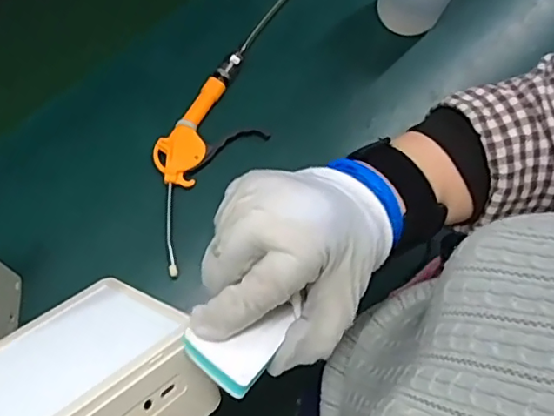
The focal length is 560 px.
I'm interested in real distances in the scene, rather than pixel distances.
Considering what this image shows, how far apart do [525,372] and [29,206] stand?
0.509 meters

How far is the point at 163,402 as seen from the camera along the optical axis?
0.906 ft

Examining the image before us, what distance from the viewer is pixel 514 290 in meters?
0.283

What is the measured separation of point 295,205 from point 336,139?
1.284 feet

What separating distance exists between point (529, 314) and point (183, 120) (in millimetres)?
420

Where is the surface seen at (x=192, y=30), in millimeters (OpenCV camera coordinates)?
(-105, -220, 676)

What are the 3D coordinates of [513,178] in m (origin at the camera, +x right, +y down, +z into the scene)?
(0.135, -0.017, 0.343)

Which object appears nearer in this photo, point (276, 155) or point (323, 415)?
point (323, 415)

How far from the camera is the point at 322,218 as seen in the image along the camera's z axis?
0.900 ft

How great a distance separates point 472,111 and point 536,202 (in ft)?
0.218

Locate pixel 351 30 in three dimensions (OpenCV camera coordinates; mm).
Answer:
(90, -219, 702)

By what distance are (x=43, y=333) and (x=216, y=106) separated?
0.370 meters

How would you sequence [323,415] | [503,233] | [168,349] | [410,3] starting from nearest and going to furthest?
1. [168,349]
2. [503,233]
3. [323,415]
4. [410,3]

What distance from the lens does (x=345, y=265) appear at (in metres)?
0.289

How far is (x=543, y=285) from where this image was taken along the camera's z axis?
271 millimetres

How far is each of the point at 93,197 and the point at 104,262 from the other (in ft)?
0.249

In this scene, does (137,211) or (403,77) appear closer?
(137,211)

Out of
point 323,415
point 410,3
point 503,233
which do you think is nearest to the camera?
point 503,233

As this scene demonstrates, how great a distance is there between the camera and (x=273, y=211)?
0.912ft

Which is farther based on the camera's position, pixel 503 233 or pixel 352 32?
pixel 352 32

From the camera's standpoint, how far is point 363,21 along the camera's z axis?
71.0cm

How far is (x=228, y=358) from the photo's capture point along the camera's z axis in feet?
0.895

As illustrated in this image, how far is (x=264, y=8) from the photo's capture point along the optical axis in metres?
0.699
